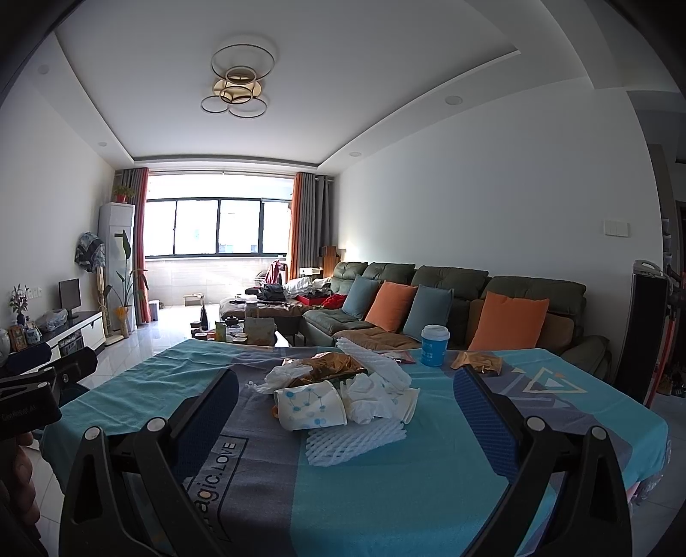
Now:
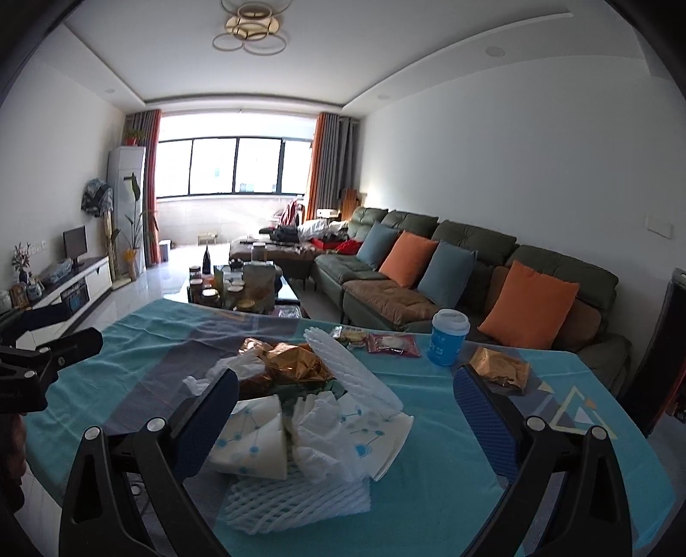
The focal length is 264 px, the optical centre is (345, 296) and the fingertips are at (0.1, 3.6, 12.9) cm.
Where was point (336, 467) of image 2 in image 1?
[380, 408]
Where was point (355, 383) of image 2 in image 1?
[380, 365]
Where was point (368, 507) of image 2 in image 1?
[405, 435]
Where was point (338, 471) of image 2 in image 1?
[381, 411]
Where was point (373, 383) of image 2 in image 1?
[390, 363]
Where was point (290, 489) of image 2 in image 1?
[349, 431]
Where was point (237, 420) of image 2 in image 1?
[303, 395]
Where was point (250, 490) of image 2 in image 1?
[321, 438]
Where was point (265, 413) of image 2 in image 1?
[322, 389]
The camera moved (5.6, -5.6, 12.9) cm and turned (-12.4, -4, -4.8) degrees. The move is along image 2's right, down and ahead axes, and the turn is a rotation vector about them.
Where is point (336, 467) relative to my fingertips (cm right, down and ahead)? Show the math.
In image 1: (380, 408)
Lens distortion: too large to triangulate
Depth by eye ≈ 16.4 cm
Right of the camera ≈ -0.7 cm
Down from the camera ≈ 12.6 cm
From the fingertips = (right, down, depth) − fingertips = (-0.7, 12.6, 16.4) − (0.1, 3.6, 12.9) = (-0.8, 9.0, 3.5) cm
Between the fingers? no
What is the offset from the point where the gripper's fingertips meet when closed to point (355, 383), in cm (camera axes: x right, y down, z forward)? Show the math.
In image 1: (380, 365)
Lens distortion: small
Without the rotation = (380, 365) rotated by (12.4, 4, 4.8) degrees = (394, 310)
Disparity in y = 310 − 383 = -73 px
Pixels from centre = 310 − 296 = 14 px
Depth = (focal length × move down − pixels from centre × move ahead) / disparity = (264 × (-5.6) − 14 × 12.9) / (-73) = (-1478.4 − 180.6) / (-73) = -1659 / (-73) = 22.7 cm
Right of the camera ≈ 0.9 cm
Down from the camera ≈ 7.8 cm
From the fingertips = (right, down, depth) − fingertips = (0.9, 7.8, 22.7) − (0.1, 3.6, 12.9) = (0.8, 4.2, 9.8) cm
Between the fingers? no
